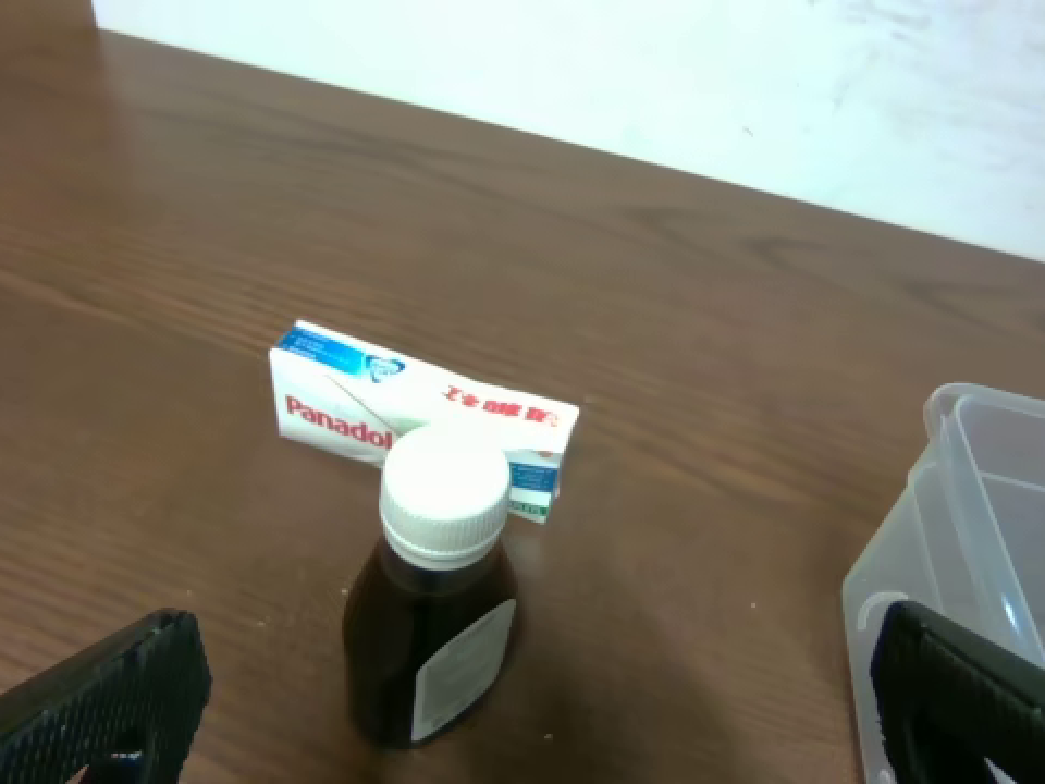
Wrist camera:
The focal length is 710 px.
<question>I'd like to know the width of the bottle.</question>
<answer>43 mm</answer>
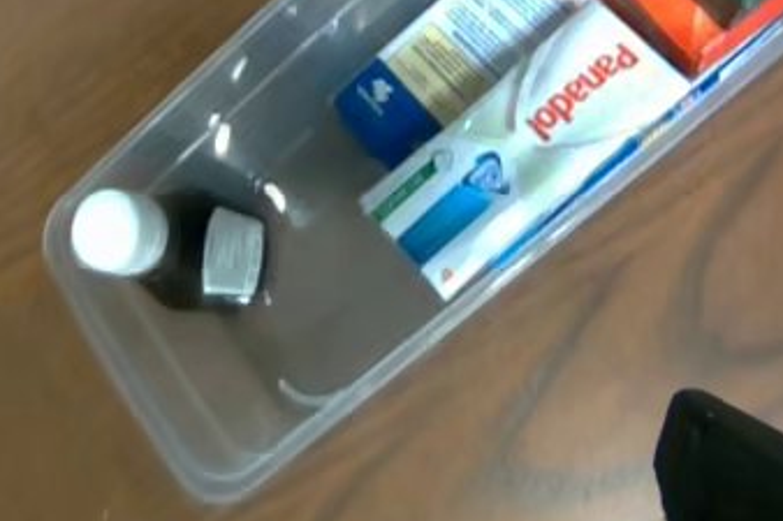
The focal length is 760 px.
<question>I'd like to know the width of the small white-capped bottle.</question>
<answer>44 mm</answer>
